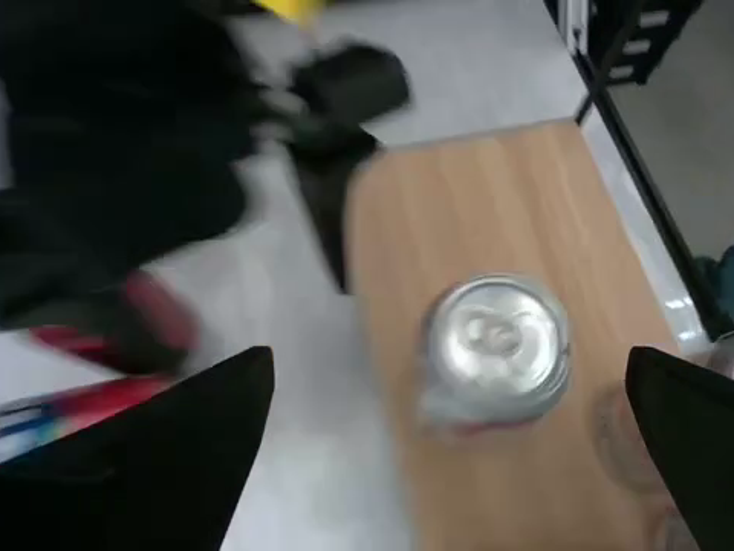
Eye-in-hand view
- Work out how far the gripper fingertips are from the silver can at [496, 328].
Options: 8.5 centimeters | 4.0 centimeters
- 8.5 centimeters
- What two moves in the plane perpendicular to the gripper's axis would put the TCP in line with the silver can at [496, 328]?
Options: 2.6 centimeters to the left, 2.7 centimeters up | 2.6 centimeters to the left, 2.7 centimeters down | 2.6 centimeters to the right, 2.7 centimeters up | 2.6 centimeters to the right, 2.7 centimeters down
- 2.6 centimeters to the right, 2.7 centimeters down
